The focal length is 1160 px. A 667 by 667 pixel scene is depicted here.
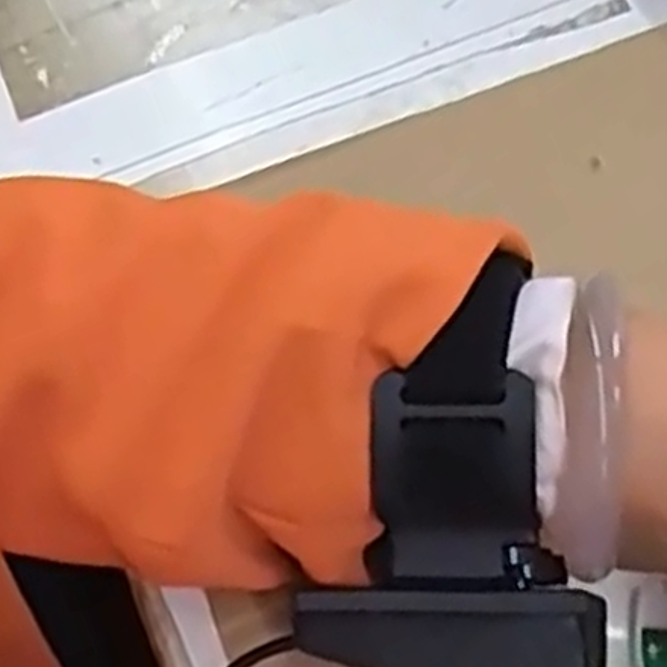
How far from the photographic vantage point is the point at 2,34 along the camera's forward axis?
0.391m

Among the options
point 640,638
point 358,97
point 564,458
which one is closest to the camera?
point 564,458

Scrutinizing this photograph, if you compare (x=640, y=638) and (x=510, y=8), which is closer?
(x=640, y=638)

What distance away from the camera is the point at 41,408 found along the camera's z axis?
26.3 centimetres

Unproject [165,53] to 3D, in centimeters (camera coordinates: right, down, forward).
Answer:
(-5.5, -9.3, 38.4)

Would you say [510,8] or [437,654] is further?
[510,8]

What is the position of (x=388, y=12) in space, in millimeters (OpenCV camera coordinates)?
(19, -108, 388)

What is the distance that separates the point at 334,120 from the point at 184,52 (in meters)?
0.057

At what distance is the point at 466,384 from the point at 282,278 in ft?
0.156

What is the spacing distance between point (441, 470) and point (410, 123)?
156 mm

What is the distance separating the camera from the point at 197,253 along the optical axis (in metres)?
0.266

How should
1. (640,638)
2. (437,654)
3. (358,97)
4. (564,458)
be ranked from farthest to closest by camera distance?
(358,97) > (640,638) > (437,654) > (564,458)

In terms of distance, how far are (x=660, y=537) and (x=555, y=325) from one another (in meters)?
0.084

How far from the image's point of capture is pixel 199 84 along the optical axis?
1.241 ft

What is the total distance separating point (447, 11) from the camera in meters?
0.388

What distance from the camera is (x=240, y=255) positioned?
0.265 meters

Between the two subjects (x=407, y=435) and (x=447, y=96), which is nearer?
(x=407, y=435)

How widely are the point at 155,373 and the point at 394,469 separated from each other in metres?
0.057

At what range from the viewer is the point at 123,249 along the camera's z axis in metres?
0.268

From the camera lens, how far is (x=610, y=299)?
0.261 metres

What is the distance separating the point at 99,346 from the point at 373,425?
2.52 inches

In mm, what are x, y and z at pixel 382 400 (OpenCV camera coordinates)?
(11, 14, 250)

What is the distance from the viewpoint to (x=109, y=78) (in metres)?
0.381
